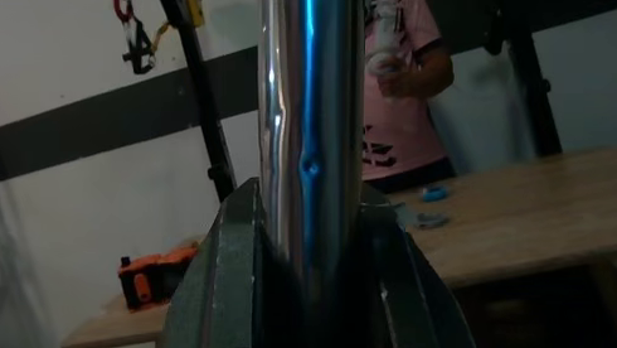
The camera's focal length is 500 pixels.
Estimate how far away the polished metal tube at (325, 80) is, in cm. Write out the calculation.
Actual size ≈ 1.6 cm
Endpoints: (260, 80), (362, 80)
Size in pixels = 362 − 260 = 102 px
Distance = focal length × actual size / size in pixels = 500 × 1.6 / 102 = 7.8 cm
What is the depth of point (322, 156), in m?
0.08
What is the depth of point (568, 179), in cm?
92.7
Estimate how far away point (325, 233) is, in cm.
7.6
